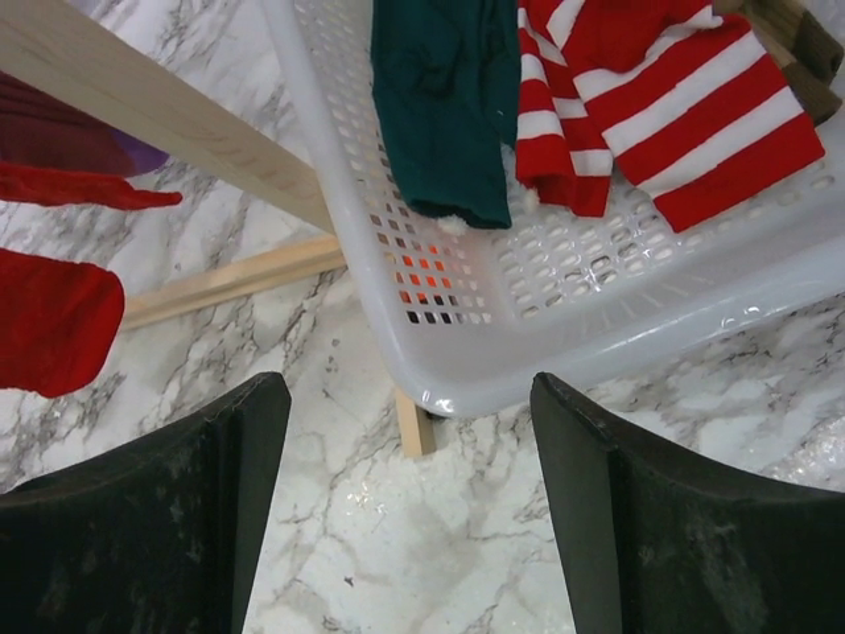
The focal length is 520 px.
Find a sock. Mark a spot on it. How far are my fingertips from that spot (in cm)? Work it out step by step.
Where the fingertips would meet: pixel (406, 388), depth ~ 14.9 cm
Sock: pixel (62, 313), depth ~ 27.4 cm
Forward = object depth - fingertip depth = 27.4 - 14.9 = 12.5 cm
Right of the fingertips ~ -18.9 cm
Down from the fingertips ~ -2.3 cm
Distance = sqrt(forward**2 + right**2 + down**2) = sqrt(12.5**2 + (-18.9)**2 + (-2.3)**2) = 22.8 cm
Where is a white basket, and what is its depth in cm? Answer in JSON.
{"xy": [585, 300], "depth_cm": 28.8}
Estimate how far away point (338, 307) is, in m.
0.359
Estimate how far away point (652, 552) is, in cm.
7.0
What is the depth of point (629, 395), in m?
0.283
